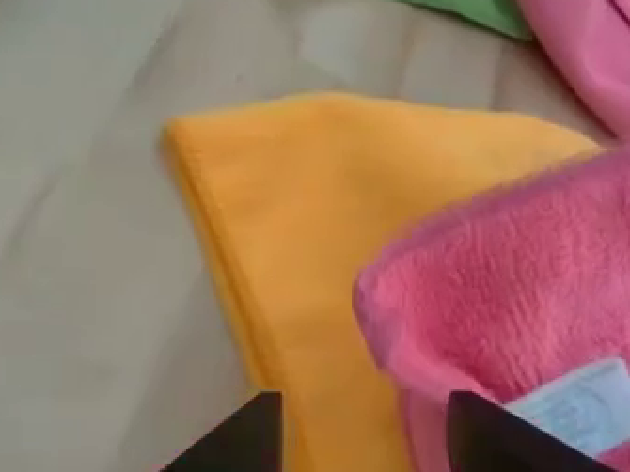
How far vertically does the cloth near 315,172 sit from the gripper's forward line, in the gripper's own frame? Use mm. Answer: up 25 mm
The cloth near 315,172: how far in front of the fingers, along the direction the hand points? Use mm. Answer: 125 mm
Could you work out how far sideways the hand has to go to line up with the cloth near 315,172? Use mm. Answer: left 12 mm
